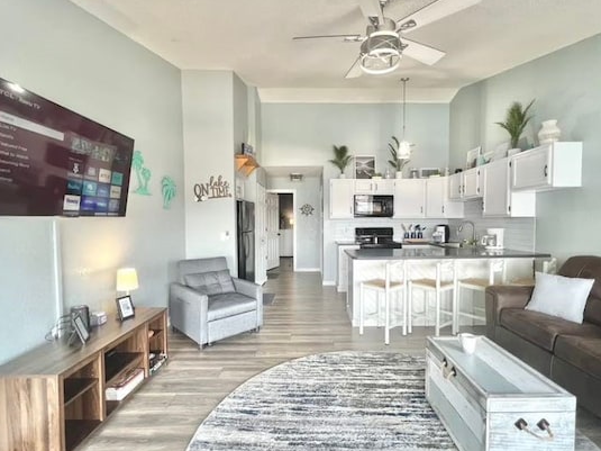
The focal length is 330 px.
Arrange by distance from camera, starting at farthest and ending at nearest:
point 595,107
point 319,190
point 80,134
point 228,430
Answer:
1. point 319,190
2. point 595,107
3. point 80,134
4. point 228,430

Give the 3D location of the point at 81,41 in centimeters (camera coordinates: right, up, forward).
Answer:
(-186, 156, 295)

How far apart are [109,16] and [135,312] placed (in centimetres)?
273

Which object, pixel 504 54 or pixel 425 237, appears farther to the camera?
pixel 425 237

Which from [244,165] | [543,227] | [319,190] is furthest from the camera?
[319,190]

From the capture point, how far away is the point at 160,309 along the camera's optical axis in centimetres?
315

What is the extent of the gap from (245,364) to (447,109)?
587 cm

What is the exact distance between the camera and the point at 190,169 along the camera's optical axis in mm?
4692

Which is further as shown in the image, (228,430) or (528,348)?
(528,348)

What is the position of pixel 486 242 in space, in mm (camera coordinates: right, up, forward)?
(2699, -248, 4645)

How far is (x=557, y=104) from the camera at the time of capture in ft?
12.0

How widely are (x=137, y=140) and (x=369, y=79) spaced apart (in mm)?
3506

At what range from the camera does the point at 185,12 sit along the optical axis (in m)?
3.18

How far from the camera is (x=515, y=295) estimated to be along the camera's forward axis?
3136mm

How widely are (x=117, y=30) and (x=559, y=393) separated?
457 cm

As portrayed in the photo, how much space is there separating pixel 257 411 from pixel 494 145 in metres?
4.71

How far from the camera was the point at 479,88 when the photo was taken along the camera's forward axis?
16.9ft

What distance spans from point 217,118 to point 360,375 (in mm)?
3744

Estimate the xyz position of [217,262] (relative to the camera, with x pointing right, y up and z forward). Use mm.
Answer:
(-1080, -492, 4364)

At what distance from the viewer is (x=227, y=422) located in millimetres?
2238

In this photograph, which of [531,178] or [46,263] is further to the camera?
[531,178]

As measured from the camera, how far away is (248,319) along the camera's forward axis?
383 cm

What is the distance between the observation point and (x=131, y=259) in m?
3.57
